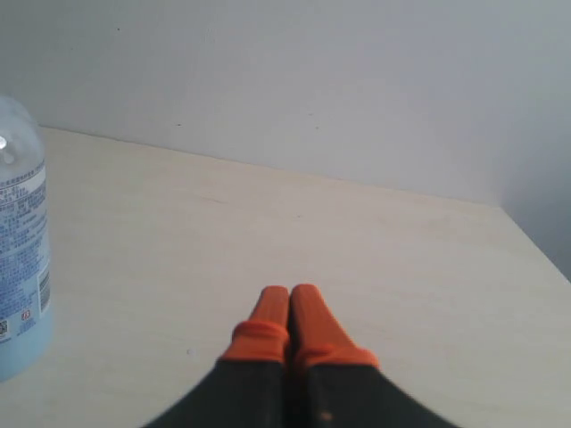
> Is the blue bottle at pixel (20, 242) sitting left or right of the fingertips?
Left.
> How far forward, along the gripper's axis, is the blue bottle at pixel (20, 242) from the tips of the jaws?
I'd say 13.1 cm.
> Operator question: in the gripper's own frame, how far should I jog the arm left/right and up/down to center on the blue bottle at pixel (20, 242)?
It's 15.2 cm to the left and 4.0 cm down.
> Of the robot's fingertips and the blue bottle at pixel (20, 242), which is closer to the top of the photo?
The blue bottle at pixel (20, 242) is closer to the top edge than the robot's fingertips.
